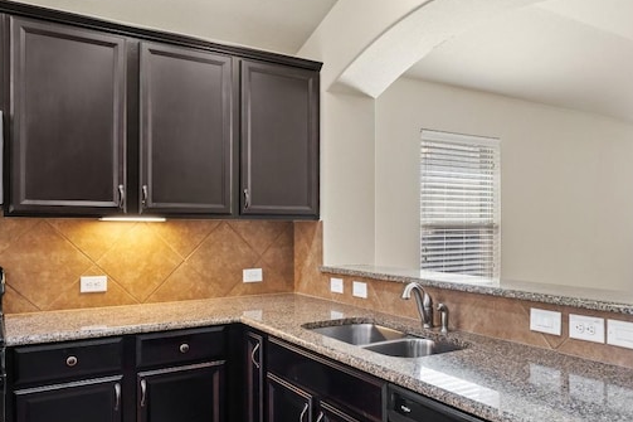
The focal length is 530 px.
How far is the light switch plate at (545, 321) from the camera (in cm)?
199.0
